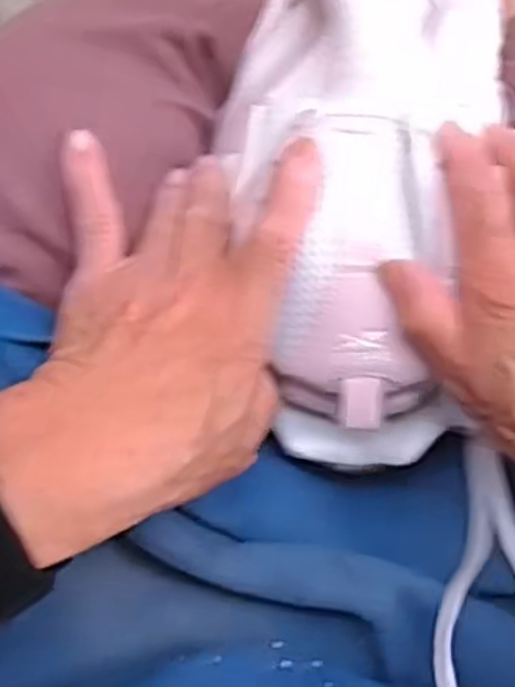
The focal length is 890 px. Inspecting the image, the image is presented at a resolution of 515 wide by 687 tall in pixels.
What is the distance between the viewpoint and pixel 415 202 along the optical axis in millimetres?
349

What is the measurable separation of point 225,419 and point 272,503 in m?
0.087

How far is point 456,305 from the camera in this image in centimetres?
33.8

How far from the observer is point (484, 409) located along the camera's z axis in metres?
0.329

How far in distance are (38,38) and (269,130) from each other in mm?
99

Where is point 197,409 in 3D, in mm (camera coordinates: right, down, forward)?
(-19, 22, 309)

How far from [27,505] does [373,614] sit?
0.150 metres

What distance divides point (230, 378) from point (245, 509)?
89mm

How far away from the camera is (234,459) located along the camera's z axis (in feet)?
1.092

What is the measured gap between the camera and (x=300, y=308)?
0.355m

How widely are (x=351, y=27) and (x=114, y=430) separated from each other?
18.4cm

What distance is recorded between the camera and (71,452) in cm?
28.4

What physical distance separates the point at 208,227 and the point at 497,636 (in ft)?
0.663

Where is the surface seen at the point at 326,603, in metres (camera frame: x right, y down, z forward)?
(0.029, 0.102, 0.359)

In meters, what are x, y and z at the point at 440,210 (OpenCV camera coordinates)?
(0.074, -0.054, 0.346)

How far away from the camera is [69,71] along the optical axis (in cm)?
38.2

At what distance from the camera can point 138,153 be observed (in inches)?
16.43

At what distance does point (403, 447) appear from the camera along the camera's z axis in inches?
15.49
